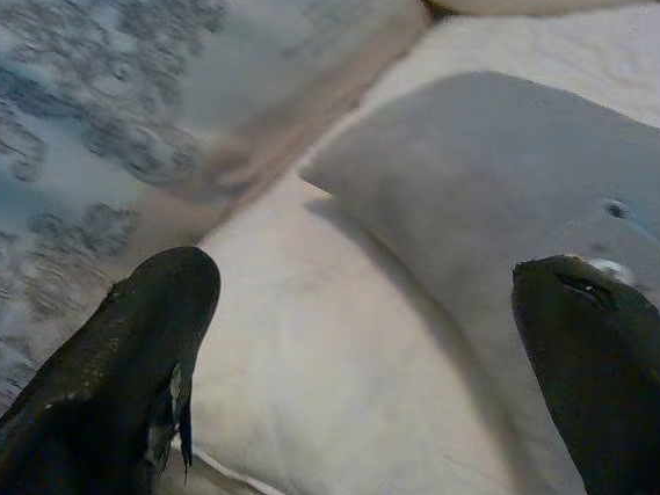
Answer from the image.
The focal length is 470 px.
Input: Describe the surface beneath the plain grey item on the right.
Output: White or cream fabric, like bedding
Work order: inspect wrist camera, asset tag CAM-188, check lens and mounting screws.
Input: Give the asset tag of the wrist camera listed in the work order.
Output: CAM-188
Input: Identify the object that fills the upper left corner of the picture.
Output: It is a pale blue fabric item with a dark swirling pattern, probably a pillow.
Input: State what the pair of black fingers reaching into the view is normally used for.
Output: Gripping and picking up objects
Input: For this image, determine the depth of the grey pillow at (x=508, y=191). Use mm. Roughly is fine.
Output: 314
